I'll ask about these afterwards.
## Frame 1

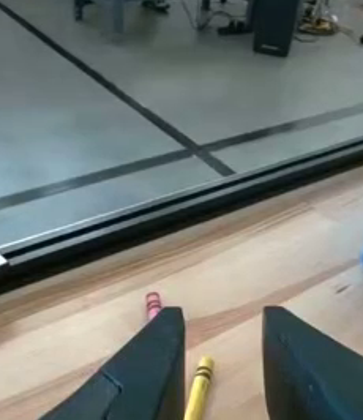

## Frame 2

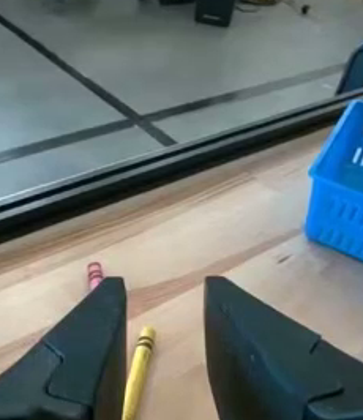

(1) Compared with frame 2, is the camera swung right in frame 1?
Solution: no
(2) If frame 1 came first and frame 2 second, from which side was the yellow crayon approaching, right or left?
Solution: right
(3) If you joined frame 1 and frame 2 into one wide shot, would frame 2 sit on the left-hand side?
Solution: no
